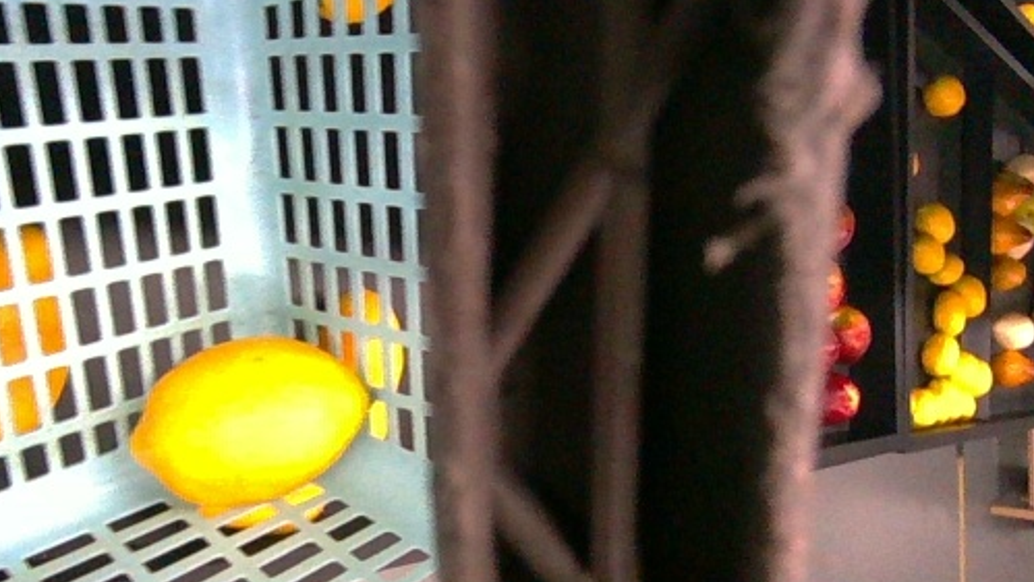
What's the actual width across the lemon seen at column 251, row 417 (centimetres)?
7.5 centimetres
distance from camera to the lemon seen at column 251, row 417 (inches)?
12.0 inches
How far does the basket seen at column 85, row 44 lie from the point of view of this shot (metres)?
0.287 metres
